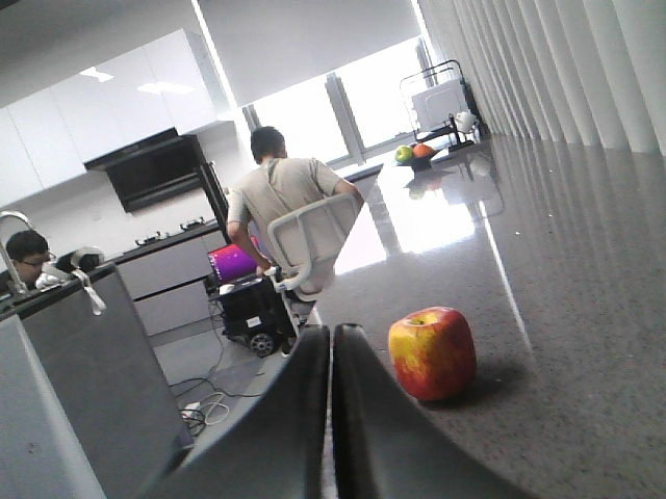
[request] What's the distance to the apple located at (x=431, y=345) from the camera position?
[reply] 395mm
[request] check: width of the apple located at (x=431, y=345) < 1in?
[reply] nope
